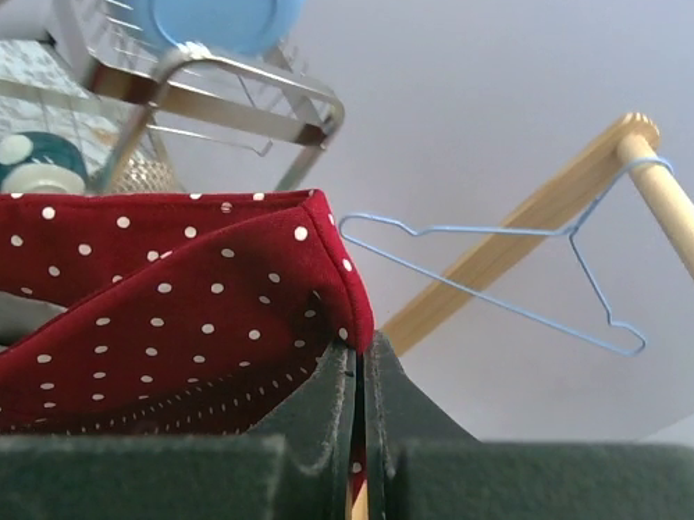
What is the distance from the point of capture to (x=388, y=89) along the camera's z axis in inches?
31.06

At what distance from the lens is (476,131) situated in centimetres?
74.6

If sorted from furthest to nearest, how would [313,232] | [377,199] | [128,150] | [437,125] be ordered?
1. [377,199]
2. [437,125]
3. [128,150]
4. [313,232]

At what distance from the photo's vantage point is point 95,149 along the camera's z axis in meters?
0.908

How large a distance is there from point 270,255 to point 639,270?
68.3 centimetres

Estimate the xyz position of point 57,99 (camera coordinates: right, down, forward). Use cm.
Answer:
(-43.5, -24.2, 84.0)

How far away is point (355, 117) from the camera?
82.7cm

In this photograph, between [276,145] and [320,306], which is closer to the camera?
[320,306]

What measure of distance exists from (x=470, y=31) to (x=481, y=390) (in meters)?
0.526

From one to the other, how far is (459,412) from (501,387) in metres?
0.090

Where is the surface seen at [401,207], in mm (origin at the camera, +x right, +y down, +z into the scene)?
(83, -79, 834)

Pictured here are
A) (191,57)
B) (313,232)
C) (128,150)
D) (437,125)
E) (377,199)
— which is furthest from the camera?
(377,199)

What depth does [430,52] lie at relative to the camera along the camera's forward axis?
74.6 centimetres

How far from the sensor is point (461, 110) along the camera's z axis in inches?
29.44

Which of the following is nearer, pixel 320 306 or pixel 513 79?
pixel 320 306

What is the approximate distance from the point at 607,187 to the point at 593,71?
0.764 ft

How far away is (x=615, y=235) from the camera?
693 mm

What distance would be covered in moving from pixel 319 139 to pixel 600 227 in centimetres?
38.5

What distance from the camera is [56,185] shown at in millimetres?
666

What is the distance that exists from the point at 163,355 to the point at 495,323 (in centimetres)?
71.0

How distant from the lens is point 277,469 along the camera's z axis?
34 millimetres

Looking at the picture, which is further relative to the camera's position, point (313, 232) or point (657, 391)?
point (657, 391)

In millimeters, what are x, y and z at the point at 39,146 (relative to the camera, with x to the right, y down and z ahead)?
(-362, -133, 656)
